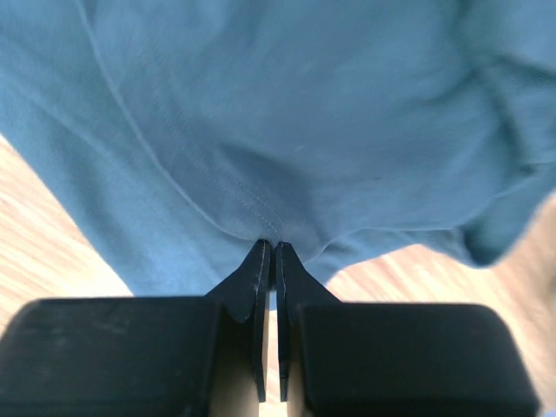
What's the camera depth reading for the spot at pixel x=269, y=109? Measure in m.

0.149 m

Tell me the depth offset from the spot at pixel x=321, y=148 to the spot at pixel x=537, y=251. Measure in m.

0.062 m

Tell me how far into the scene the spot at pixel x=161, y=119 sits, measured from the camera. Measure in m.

0.146 m

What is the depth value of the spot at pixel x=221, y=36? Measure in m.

0.132 m

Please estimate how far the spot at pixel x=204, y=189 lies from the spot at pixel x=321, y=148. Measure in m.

0.058 m

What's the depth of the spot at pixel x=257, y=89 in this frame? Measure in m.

0.145 m

